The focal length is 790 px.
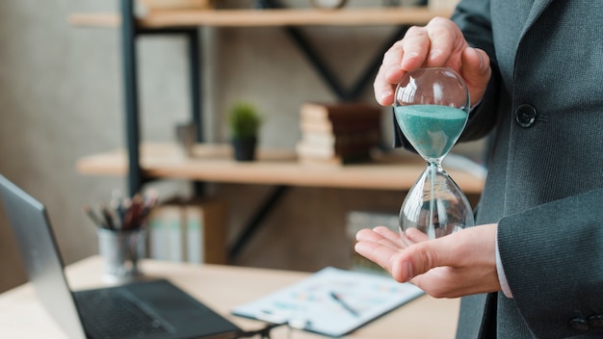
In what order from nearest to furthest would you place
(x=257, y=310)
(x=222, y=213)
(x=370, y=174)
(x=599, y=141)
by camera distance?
(x=599, y=141) → (x=257, y=310) → (x=370, y=174) → (x=222, y=213)

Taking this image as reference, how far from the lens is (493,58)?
3.65 ft

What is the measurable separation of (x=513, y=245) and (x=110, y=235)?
1035 mm

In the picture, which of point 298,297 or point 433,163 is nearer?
point 433,163

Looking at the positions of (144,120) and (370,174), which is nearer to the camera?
(370,174)

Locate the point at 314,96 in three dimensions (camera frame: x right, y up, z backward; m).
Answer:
(0.05, 0.26, -2.84)

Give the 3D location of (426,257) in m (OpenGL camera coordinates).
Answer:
(0.12, -0.09, -0.78)

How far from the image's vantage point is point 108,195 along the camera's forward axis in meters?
3.11

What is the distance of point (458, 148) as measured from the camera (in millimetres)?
2686

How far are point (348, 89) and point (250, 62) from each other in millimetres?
382

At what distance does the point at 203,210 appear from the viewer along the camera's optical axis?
105 inches

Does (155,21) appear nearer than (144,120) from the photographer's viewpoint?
Yes

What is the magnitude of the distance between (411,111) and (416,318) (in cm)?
68

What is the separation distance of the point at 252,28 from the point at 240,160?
559mm

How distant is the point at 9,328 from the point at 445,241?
93 centimetres

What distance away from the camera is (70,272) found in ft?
5.78

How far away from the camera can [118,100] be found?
3023 millimetres

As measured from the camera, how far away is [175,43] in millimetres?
2902

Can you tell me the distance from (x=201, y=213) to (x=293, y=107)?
525mm

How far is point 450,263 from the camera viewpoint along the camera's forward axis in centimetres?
80

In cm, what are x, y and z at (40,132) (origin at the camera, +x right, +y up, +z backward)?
(-103, 15, -312)

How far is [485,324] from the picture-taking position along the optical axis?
105 cm

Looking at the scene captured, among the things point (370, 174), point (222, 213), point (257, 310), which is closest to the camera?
point (257, 310)
